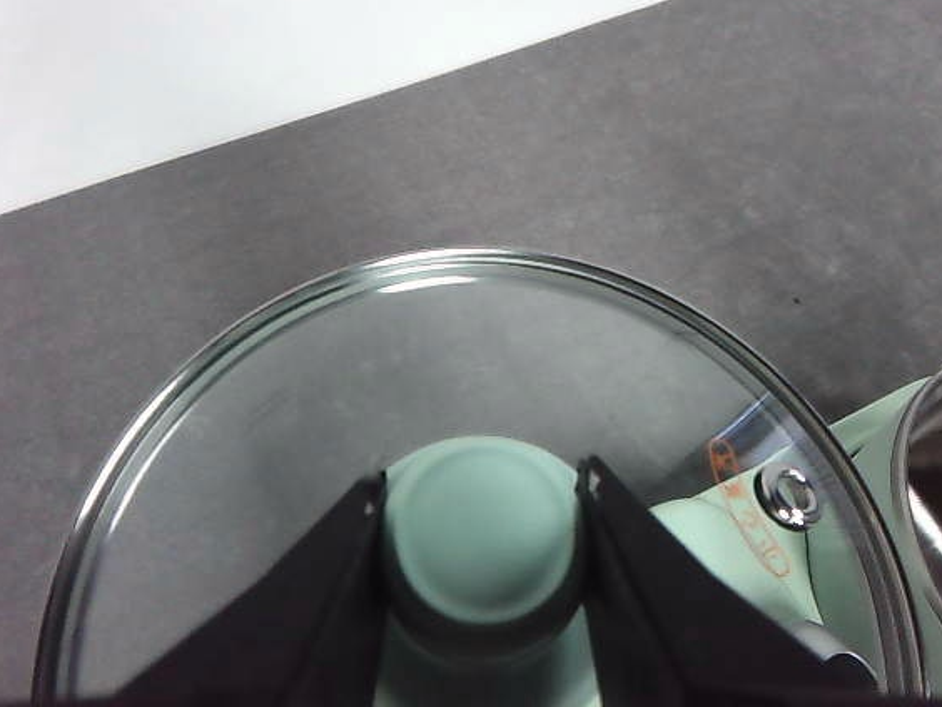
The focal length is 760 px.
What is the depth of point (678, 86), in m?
0.588
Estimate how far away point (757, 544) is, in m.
0.151
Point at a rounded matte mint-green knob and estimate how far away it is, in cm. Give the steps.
Pixel: (480, 507)
Edges: (481, 437), (481, 654)
Size in pixels = 654 - 437 = 217 px
Actual size: about 2.9 cm
Distance = focal length * actual size / size in pixels = 760 * 2.9 / 217 = 10.2 cm
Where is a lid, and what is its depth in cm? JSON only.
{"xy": [540, 363], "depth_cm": 17.1}
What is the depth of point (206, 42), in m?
0.474
